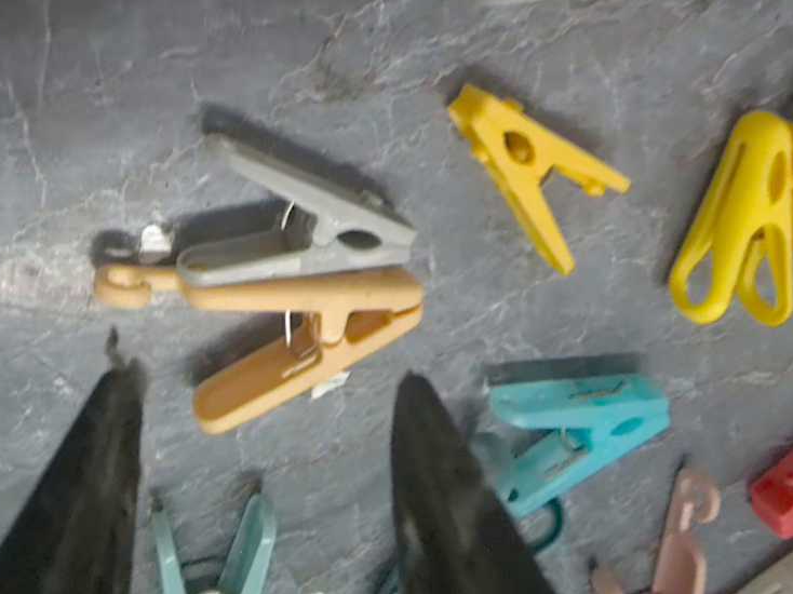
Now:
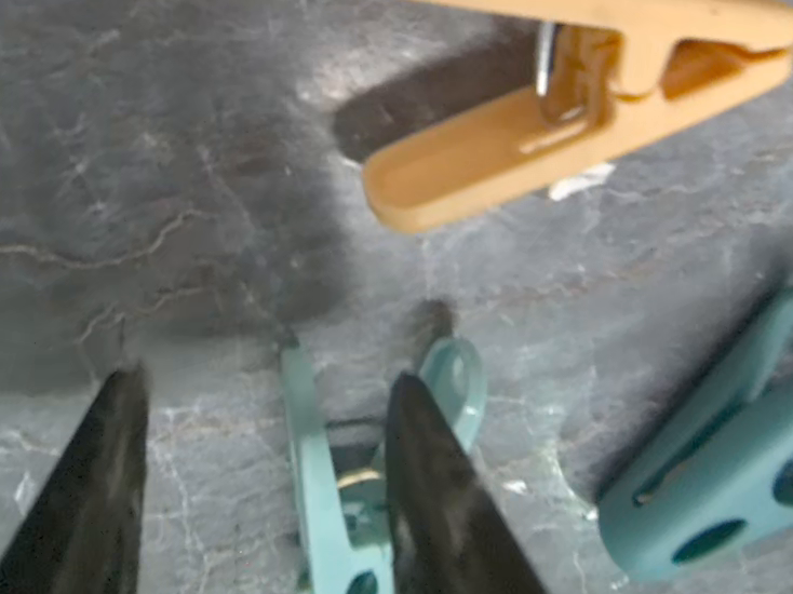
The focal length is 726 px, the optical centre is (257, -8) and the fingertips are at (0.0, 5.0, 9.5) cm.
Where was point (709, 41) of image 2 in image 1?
[367, 310]
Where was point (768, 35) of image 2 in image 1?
[402, 302]
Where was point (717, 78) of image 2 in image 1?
[379, 327]
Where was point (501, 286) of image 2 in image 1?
[289, 457]
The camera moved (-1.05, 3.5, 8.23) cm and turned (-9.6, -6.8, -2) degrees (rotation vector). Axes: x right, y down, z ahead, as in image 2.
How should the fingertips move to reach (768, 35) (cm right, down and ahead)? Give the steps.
Same point in image 1: (402, 302)
Lens distortion: small
Without the rotation = (402, 302) rotated by (9.6, 6.8, 2) degrees = (475, 179)
Parallax in x = 475 − 768 = -293 px
Pixels from centre = 475 − 257 = 218 px
Depth = (focal length × move right − pixels from centre × move ahead) / parallax = (726 × (-1.05) − 218 × 8.23) / (-293) = (-762.3 − 1794.14) / (-293) = -2556.44 / (-293) = 8.7 cm
Right of the camera = (x − centre x) × depth / focal length = (768 − 257) × 8.7 / 726 = 6.1 cm
Down from the camera = (y − centre y) × depth / focal length = (35 − (-8)) × 8.7 / 726 = 0.5 cm
From the fingertips = (right, down, depth) − fingertips = (6.1, 0.5, 8.7) − (0.0, 5.0, 9.5) = (6.1, -4.5, -0.8) cm
Is that point where the fingertips would close? no
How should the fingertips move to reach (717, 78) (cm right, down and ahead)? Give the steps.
Same point in image 1: (379, 327)
Lens distortion: small
Without the rotation = (379, 327) rotated by (9.6, 6.8, 2) degrees = (450, 200)
Parallax in x = 450 − 717 = -267 px
Pixels from centre = 450 − 257 = 193 px
Depth = (focal length × move right − pixels from centre × move ahead) / parallax = (726 × (-1.05) − 193 × 8.23) / (-267) = (-762.3 − 1588.39) / (-267) = -2350.69 / (-267) = 8.8 cm
Right of the camera = (x − centre x) × depth / focal length = (717 − 257) × 8.8 / 726 = 5.6 cm
Down from the camera = (y − centre y) × depth / focal length = (78 − (-8)) × 8.8 / 726 = 1.0 cm
From the fingertips = (right, down, depth) − fingertips = (5.6, 1.0, 8.8) − (0.0, 5.0, 9.5) = (5.6, -4.0, -0.7) cm
Is that point where the fingertips would close? no
